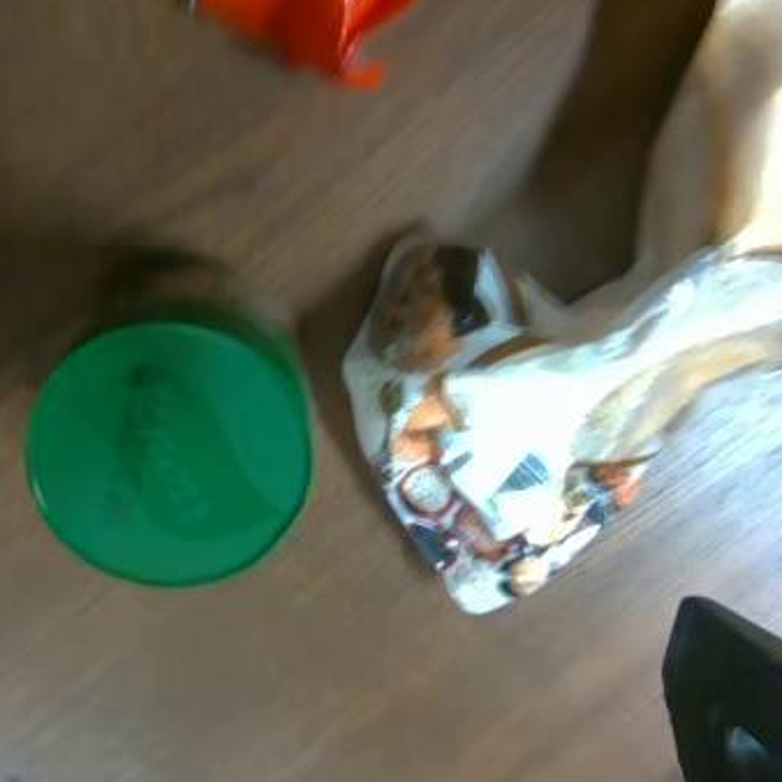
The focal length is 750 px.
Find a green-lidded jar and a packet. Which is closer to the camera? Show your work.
Green-lidded jar: at (167, 433), depth ≈ 16.8 cm
Packet: at (524, 392), depth ≈ 21.5 cm
Compare the depths: 16.8 < 21.5
Closer to the camera: green-lidded jar
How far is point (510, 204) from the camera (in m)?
0.240
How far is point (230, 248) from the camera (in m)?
0.241
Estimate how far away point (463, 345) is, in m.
0.215
